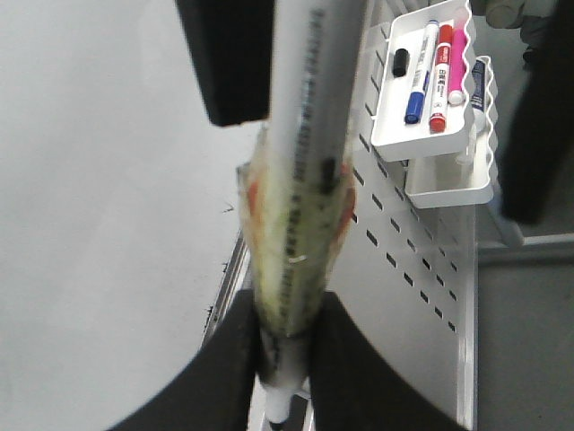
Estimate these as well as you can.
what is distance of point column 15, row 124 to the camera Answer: Depth: 16.5 cm.
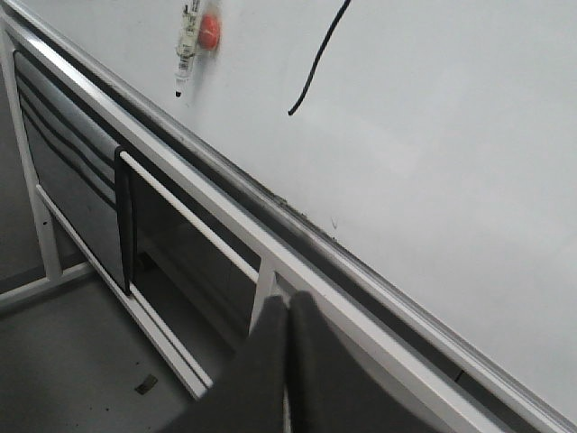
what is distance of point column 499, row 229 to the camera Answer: Depth: 24.5 cm.
